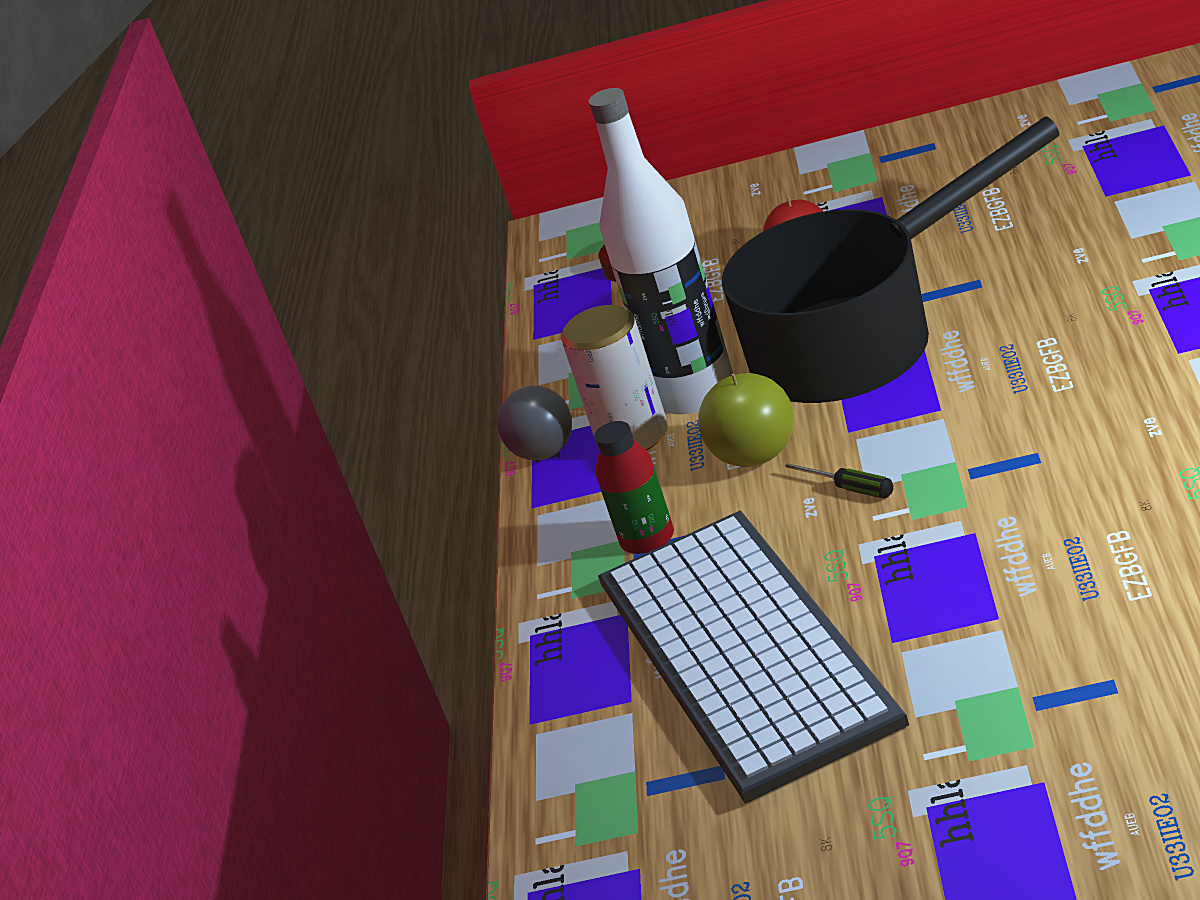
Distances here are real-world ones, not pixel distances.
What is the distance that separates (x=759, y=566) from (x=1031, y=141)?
50.0 centimetres

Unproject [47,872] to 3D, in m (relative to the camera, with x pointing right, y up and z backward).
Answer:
(-0.382, -0.292, -1.486)

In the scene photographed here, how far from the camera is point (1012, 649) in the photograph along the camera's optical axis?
155.7 centimetres

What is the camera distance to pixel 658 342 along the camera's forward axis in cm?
188.1

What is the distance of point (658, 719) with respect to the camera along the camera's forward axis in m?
1.601

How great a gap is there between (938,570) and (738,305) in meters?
0.334

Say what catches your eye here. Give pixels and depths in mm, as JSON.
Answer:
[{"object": "keyboard", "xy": [750, 656], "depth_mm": 1604}, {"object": "bottle", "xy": [657, 265], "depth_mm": 1835}]

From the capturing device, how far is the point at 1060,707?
149.6cm

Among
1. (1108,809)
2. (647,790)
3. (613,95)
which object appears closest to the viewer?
(1108,809)

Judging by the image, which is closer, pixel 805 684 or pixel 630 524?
pixel 805 684

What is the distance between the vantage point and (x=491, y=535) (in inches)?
120.53

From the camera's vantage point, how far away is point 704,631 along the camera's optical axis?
5.388 ft

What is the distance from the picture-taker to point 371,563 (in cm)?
255.0

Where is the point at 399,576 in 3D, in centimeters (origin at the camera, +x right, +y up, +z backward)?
(-28.4, -17.9, -304.2)

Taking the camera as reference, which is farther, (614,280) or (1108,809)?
(614,280)

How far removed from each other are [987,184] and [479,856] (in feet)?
3.502

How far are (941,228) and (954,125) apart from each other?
20.5 centimetres

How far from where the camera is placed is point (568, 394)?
2.003 metres
